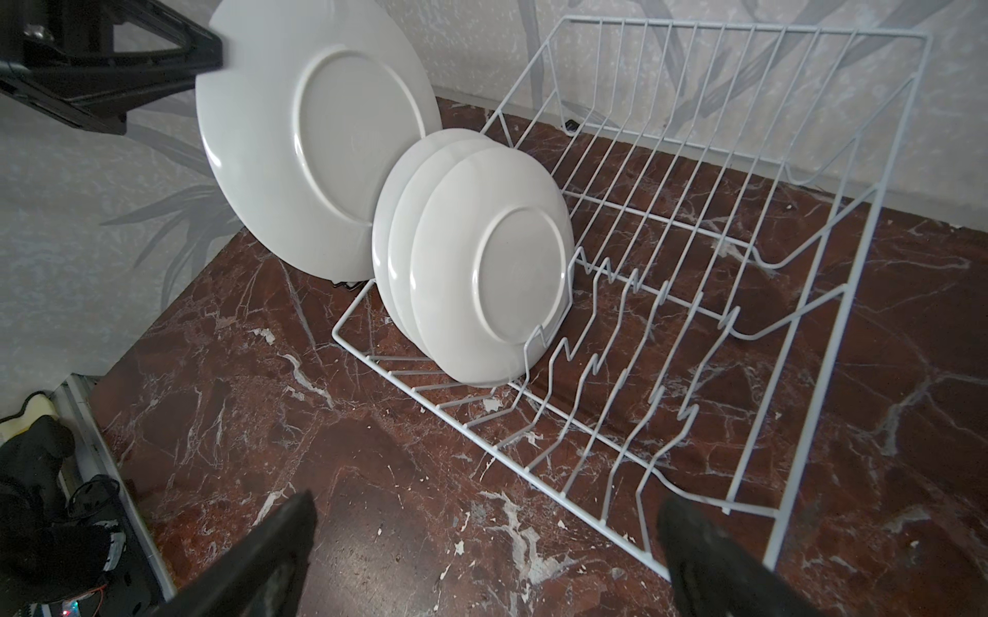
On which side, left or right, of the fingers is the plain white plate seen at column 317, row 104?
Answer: left
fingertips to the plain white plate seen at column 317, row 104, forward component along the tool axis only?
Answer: 202 mm
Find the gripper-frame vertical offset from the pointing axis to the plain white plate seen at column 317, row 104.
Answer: up: 99 mm
